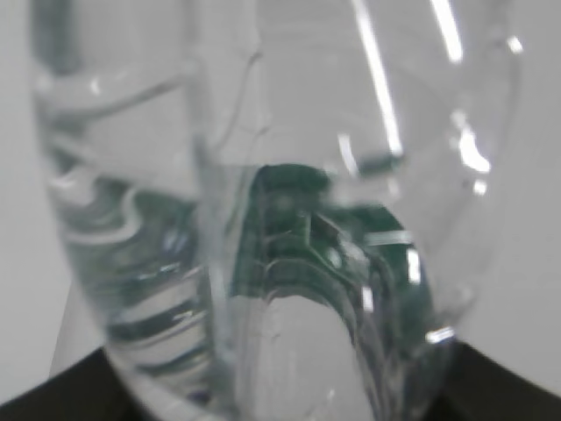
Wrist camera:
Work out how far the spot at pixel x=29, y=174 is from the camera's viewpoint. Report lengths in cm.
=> The camera is 43.5 centimeters from the spot at pixel x=29, y=174.
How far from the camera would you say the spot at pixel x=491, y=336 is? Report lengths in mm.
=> That's 319 millimeters.
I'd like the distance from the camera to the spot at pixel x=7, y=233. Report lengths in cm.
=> Looks like 39.7 centimeters.
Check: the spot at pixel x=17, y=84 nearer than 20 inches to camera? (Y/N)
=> Y.
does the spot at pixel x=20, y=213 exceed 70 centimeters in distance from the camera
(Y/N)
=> N.
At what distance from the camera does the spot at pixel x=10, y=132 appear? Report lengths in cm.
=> About 40.5 centimeters from the camera.
